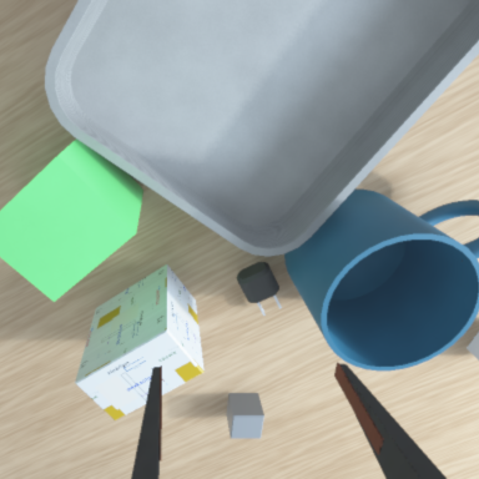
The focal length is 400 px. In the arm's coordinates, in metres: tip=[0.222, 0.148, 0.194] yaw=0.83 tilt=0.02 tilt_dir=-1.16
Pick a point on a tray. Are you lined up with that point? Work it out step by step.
Tray: pixel (257, 97)
Going straight down, the gripper lands at: (208, 216)
Error right in the picture ≈ 0.026 m
Error up in the picture ≈ 0.077 m
Picture right, in the arm's axes = (cos(yaw), sin(yaw)) = (cos(0.83), sin(0.83)) = (0.675, 0.738)
Picture up, in the arm's axes = (-sin(yaw), cos(yaw)) = (-0.738, 0.675)
Move = error right × picture right + error up × picture up = 0.026 × (0.675, 0.738) + 0.077 × (-0.738, 0.675) = (-0.039, 0.071) m
Target = tip + move = (0.222, 0.148) + (-0.039, 0.071) = (0.183, 0.219) m
Distance to move = √((-0.039)² + 0.071²) = 0.081 m
Lined up (within 0.02 m)? 0.081 ≥ 0.02, so no
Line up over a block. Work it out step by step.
Block: pixel (66, 220)
Going straight down, the gripper lands at: (208, 216)
Error right in the picture ≈ -0.077 m
Error up in the picture ≈ 0.025 m
Picture right, in the arm's axes = (cos(yaw), sin(yaw)) = (cos(0.83), sin(0.83)) = (0.675, 0.738)
Picture up, in the arm's axes = (-sin(yaw), cos(yaw)) = (-0.738, 0.675)
Move = error right × picture right + error up × picture up = -0.077 × (0.675, 0.738) + 0.025 × (-0.738, 0.675) = (-0.070, -0.040) m
Target = tip + move = (0.222, 0.148) + (-0.070, -0.040) = (0.152, 0.108) m
Distance to move = √((-0.070)² + (-0.040)²) = 0.081 m
Lined up to begin with (within 0.02 m)? 0.081 ≥ 0.02, so no
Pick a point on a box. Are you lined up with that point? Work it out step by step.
Box: pixel (141, 343)
Going straight down, the gripper lands at: (208, 216)
Error right in the picture ≈ -0.042 m
Error up in the picture ≈ -0.046 m
Picture right, in the arm's axes = (cos(yaw), sin(yaw)) = (cos(0.83), sin(0.83)) = (0.675, 0.738)
Picture up, in the arm's axes = (-sin(yaw), cos(yaw)) = (-0.738, 0.675)
Move = error right × picture right + error up × picture up = -0.042 × (0.675, 0.738) + (-0.046) × (-0.738, 0.675) = (0.006, -0.062) m
Target = tip + move = (0.222, 0.148) + (0.006, -0.062) = (0.228, 0.086) m
Distance to move = √(0.006² + (-0.062)²) = 0.062 m
Lined up (within 0.02 m)? 0.062 ≥ 0.02, so no
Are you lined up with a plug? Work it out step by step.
Plug: pixel (258, 283)
Going straight down, the gripper lands at: (208, 216)
Error right in the picture ≈ 0.035 m
Error up in the picture ≈ -0.043 m
Picture right, in the arm's axes = (cos(yaw), sin(yaw)) = (cos(0.83), sin(0.83)) = (0.675, 0.738)
Picture up, in the arm's axes = (-sin(yaw), cos(yaw)) = (-0.738, 0.675)
Move = error right × picture right + error up × picture up = 0.035 × (0.675, 0.738) + (-0.043) × (-0.738, 0.675) = (0.055, -0.003) m
Target = tip + move = (0.222, 0.148) + (0.055, -0.003) = (0.277, 0.145) m
Distance to move = √(0.055² + (-0.003)²) = 0.055 m
Lined up (within 0.02 m)? 0.055 ≥ 0.02, so no
